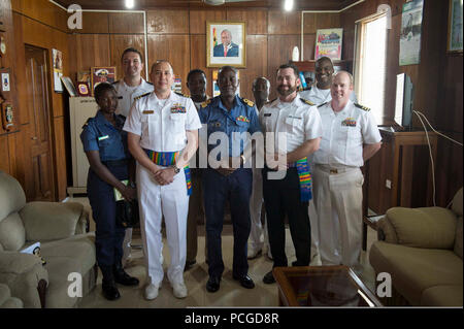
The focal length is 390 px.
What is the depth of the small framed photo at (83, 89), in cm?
571.1
